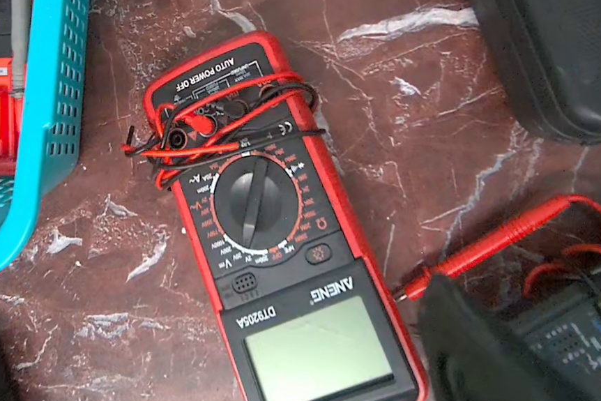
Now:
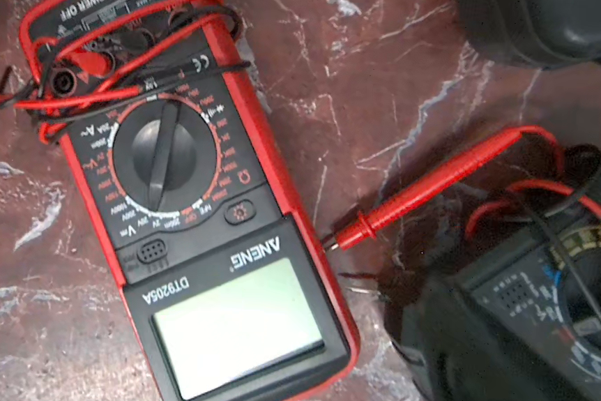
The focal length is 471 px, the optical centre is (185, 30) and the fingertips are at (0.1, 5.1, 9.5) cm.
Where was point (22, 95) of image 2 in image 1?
[147, 147]
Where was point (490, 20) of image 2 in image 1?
[529, 101]
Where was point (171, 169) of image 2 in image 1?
[261, 213]
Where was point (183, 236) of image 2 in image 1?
[271, 271]
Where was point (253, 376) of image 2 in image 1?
[332, 400]
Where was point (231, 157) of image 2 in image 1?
[310, 206]
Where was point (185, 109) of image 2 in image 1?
[273, 165]
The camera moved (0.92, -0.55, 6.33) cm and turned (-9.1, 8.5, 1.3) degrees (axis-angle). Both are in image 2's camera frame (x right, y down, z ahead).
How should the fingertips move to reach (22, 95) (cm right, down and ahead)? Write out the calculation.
Same point in image 1: (147, 147)
Lens distortion: small
With the camera's turn undone = (147, 147) rotated by (9.1, -8.5, -1.3) degrees = (79, 73)
Disparity in x = 79 - 22 = 57 px
Pixels from centre = 79 - 185 = -106 px
Depth = (focal length * move right - pixels from centre * move ahead) / disparity = (471 * 0.92 - (-106) * 6.33) / 57 = (433.32 - (-670.98)) / 57 = 1104.3 / 57 = 19.4 cm
Right of the camera ~ -6.7 cm
Down from the camera ~ 2.5 cm
Offset = (right, down, depth) - fingertips = (-6.7, 2.5, 19.4) - (0.1, 5.1, 9.5) = (-6.8, -2.6, 9.9) cm
Between the fingers? no
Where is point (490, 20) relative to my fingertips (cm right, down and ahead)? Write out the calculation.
Same point in image 1: (529, 101)
Lens distortion: small
With the camera's turn undone = (529, 101) rotated by (9.1, -8.5, -1.3) degrees = (430, 16)
Disparity in x = 430 - 490 = -60 px
Pixels from centre = 430 - 185 = 245 px
Depth = (focal length * move right - pixels from centre * move ahead) / disparity = (471 * 0.92 - 245 * 6.33) / (-60) = (433.32 - 1550.85) / (-60) = -1117.53 / (-60) = 18.6 cm
Right of the camera = (x - centre x) * depth / focal length = (490 - 185) * 18.6 / 471 = 12.0 cm
Down from the camera = (y - centre y) * depth / focal length = (20 - 30) * 18.6 / 471 = -0.4 cm
Offset = (right, down, depth) - fingertips = (12.0, -0.4, 18.6) - (0.1, 5.1, 9.5) = (11.9, -5.5, 9.1) cm
Between the fingers? no
